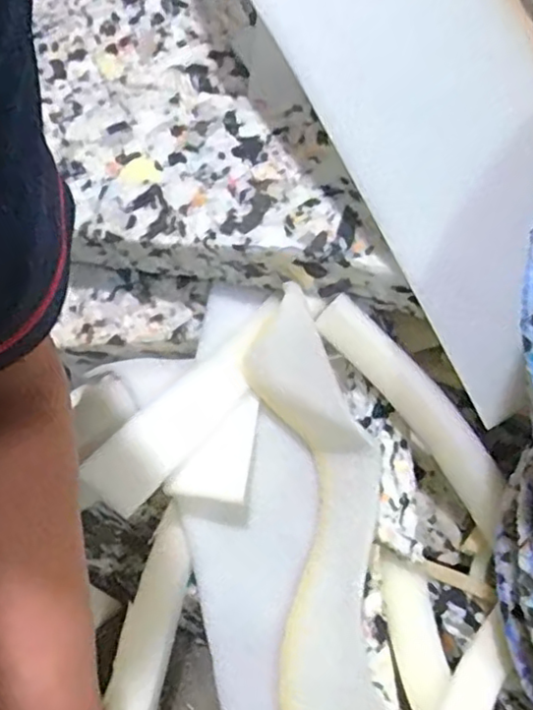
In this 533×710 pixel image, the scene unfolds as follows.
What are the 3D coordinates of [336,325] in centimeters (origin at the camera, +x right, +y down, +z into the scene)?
(4.6, -1.9, 43.2)

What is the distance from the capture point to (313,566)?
399mm

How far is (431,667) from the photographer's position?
392mm

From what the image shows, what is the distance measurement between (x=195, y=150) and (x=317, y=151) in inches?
3.65

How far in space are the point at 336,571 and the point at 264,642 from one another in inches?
2.62

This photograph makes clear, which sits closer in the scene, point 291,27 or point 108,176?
point 108,176

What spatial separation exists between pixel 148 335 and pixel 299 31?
0.976ft

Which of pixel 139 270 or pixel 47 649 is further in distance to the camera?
pixel 139 270

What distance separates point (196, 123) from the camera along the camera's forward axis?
0.520 metres

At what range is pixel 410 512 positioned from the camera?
422mm

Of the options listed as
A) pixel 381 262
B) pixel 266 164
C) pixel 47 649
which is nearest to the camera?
pixel 47 649

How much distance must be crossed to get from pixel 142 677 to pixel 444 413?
10.14 inches

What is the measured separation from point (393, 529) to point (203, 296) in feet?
0.747

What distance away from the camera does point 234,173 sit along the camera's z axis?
49.4cm

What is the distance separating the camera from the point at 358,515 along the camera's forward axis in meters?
0.392

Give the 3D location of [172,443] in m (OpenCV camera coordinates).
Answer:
(-0.064, 0.061, 0.450)

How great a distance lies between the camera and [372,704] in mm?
356

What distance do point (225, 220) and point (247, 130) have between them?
0.275 feet

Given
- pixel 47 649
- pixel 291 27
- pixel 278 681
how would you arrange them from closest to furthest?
1. pixel 47 649
2. pixel 278 681
3. pixel 291 27

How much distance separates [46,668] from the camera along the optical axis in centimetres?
29.7

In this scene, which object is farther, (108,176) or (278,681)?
(108,176)

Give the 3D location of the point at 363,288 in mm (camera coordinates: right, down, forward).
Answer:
(68, -46, 458)

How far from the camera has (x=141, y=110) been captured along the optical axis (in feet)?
1.762
